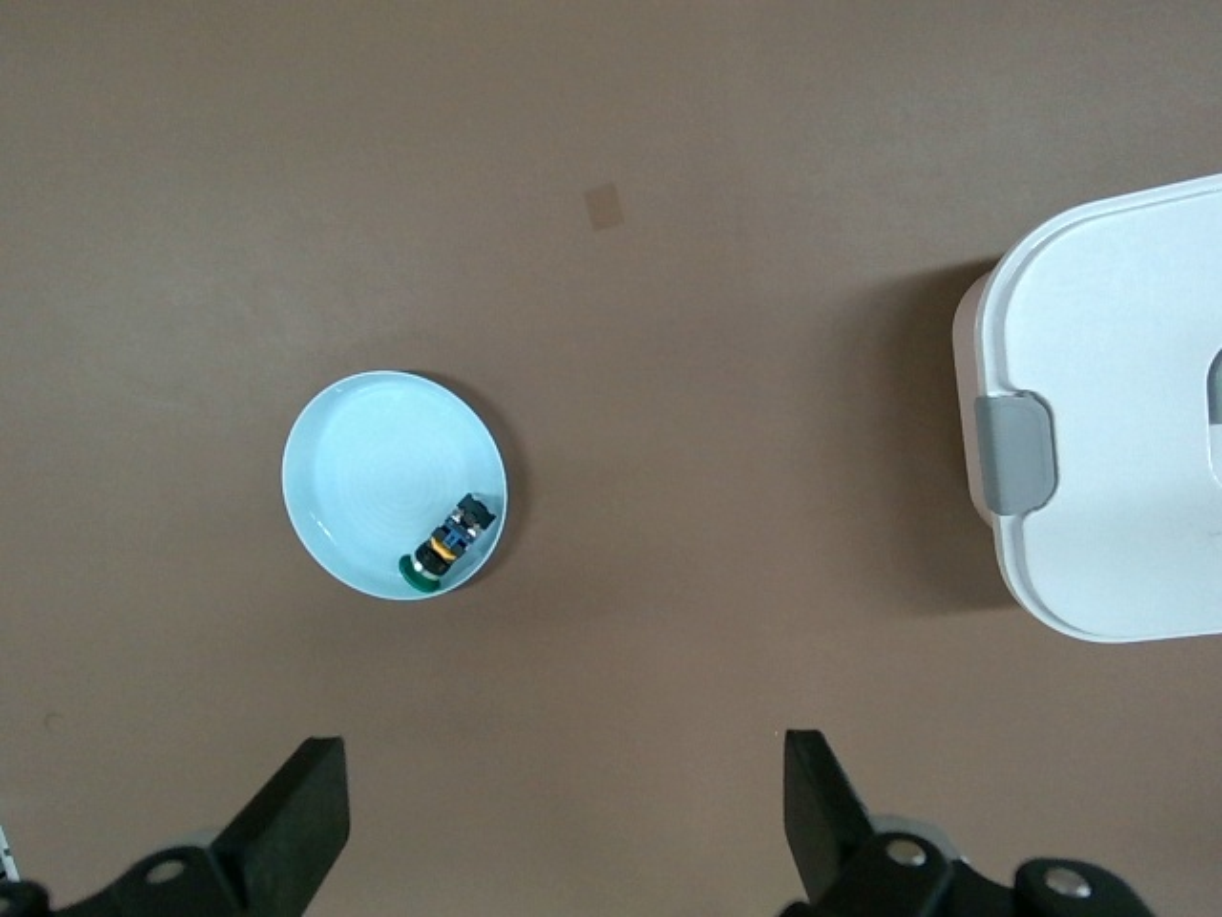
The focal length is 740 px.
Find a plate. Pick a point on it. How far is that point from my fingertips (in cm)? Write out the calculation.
Where the fingertips would meet: at (570, 746), depth ~ 16.4 cm
Plate: at (384, 453), depth ~ 59.2 cm
Ahead = object depth - fingertip depth = 59.2 - 16.4 = 42.8 cm
Right of the fingertips ~ -17.6 cm
Down from the fingertips ~ -7.3 cm
Straight-line distance = sqrt(ahead**2 + right**2 + down**2) = sqrt(42.8**2 + (-17.6)**2 + (-7.3)**2) = 46.8 cm
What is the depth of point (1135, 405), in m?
0.378
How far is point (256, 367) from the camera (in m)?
0.594
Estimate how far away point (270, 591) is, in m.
0.632
